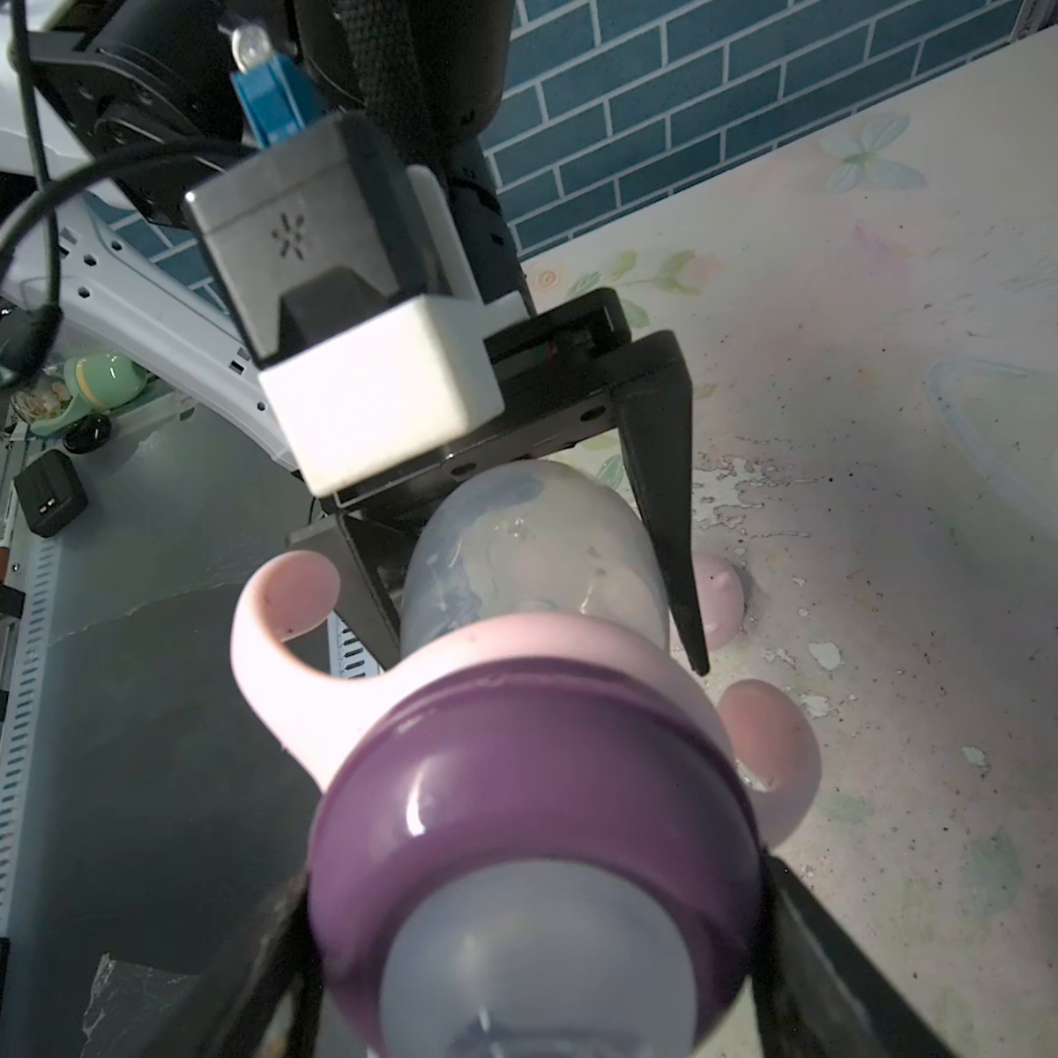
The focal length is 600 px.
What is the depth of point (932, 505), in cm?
44.9
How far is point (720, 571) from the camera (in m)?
0.419
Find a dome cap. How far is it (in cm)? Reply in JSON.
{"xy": [720, 596], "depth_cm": 41.6}
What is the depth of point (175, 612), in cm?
59.4
